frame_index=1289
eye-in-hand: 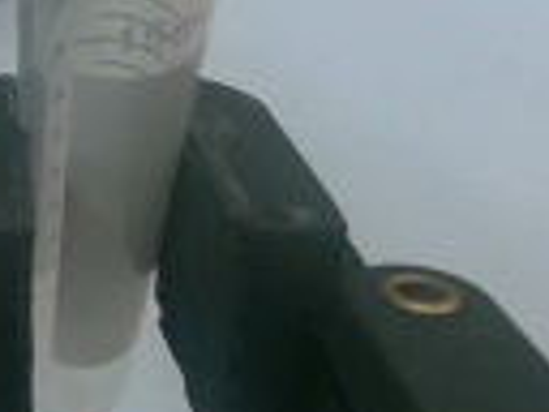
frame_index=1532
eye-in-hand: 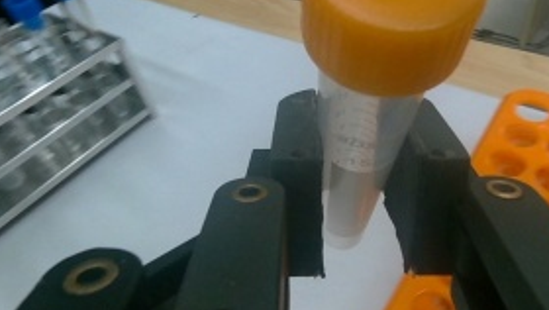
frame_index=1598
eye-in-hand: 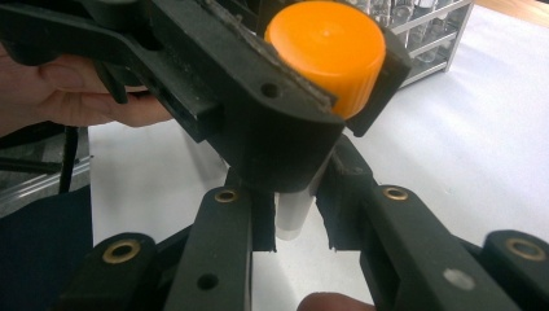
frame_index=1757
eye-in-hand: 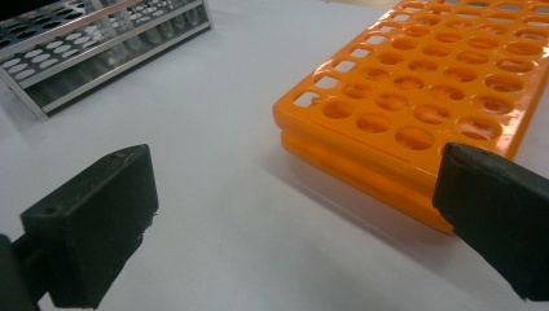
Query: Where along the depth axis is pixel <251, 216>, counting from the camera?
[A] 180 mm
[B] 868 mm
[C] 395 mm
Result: A
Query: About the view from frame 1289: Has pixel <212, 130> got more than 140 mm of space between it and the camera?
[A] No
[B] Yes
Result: A
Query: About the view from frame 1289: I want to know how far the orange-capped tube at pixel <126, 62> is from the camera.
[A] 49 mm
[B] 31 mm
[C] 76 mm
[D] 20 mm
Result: C
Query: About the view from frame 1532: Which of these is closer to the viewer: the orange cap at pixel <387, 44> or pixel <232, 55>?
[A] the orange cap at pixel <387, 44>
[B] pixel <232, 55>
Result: A
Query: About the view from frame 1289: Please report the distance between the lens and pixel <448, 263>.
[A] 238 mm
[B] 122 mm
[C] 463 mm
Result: A
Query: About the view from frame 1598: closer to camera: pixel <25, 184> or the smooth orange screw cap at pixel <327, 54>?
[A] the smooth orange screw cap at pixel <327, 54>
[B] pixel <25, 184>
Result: A
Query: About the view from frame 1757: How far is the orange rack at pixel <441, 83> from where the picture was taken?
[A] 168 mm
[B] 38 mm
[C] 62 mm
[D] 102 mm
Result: A
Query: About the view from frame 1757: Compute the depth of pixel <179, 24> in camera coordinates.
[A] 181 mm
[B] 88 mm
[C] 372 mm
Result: C
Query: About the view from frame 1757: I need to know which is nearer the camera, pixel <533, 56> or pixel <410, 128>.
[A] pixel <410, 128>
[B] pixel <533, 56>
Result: A
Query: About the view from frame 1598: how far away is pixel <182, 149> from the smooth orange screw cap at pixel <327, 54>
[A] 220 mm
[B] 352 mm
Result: A
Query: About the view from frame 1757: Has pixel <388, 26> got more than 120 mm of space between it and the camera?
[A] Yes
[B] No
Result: A
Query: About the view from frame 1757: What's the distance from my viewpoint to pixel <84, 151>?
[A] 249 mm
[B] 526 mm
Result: A
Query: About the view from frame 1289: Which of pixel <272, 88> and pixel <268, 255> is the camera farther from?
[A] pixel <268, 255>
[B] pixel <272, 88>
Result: B
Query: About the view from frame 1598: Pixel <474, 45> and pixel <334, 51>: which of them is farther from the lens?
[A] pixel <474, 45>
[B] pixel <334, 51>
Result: A
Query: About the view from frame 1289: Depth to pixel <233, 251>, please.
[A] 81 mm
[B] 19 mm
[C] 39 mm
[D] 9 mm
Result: A
